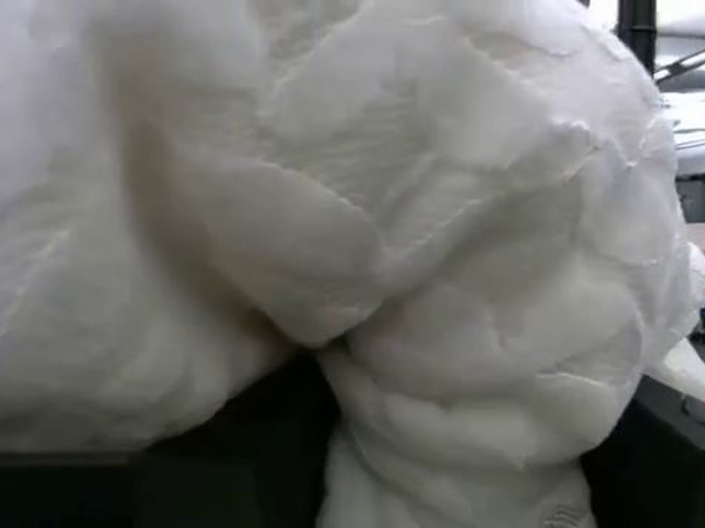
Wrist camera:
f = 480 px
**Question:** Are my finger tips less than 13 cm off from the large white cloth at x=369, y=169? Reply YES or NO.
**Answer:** YES

